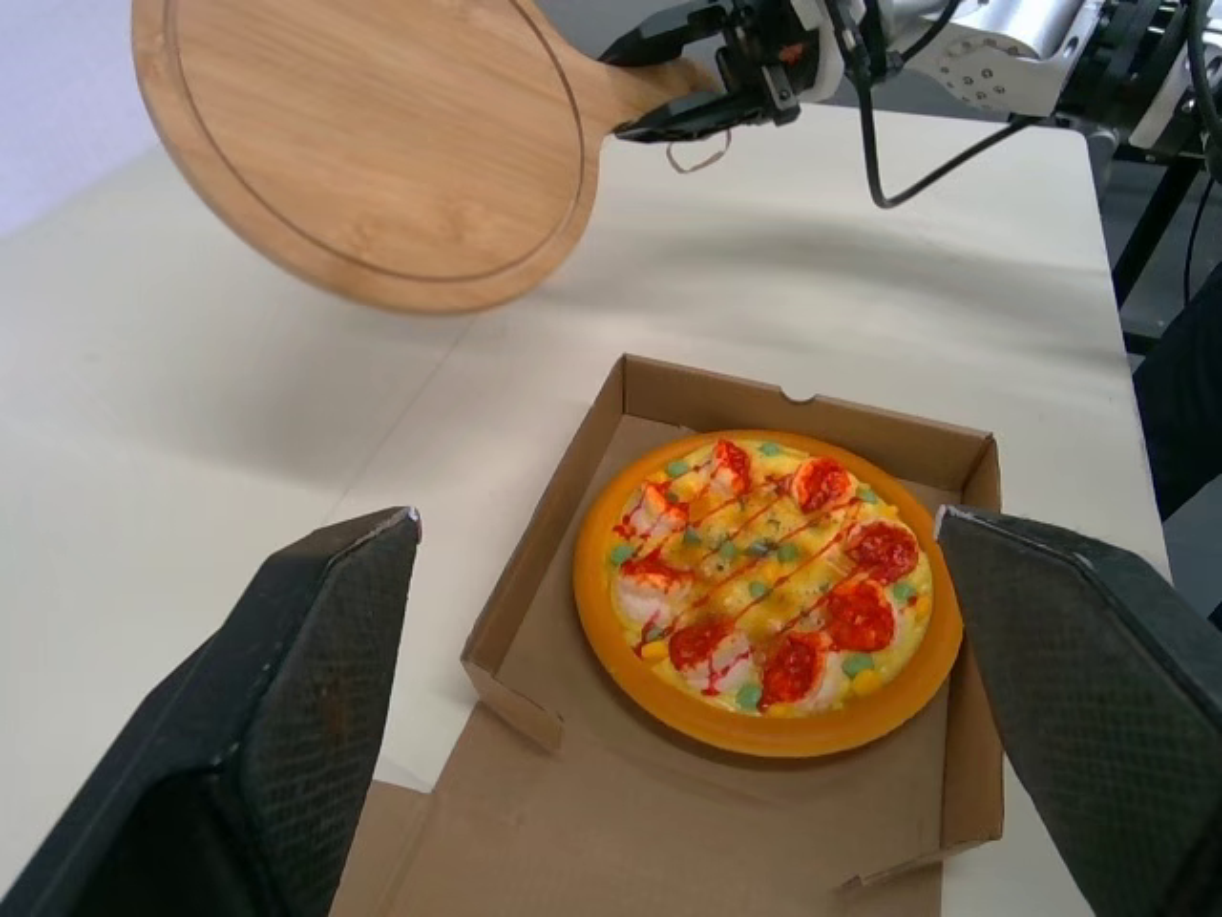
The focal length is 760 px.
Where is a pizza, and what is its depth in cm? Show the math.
Pixel: (770, 587)
Opposite edges: (630, 497), (906, 664)
Span in the image = sqrt((906 - 630)**2 + (664 - 497)**2) = 323 px
Real span ~ 13.3 cm
Distance from the camera = focal length * real span / span in the image = 760 * 13.3 / 323 = 31.3 cm
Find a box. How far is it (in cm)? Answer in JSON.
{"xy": [569, 807], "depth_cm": 27.5}
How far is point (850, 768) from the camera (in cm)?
28.0
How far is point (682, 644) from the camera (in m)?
0.298
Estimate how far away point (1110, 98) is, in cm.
35.6
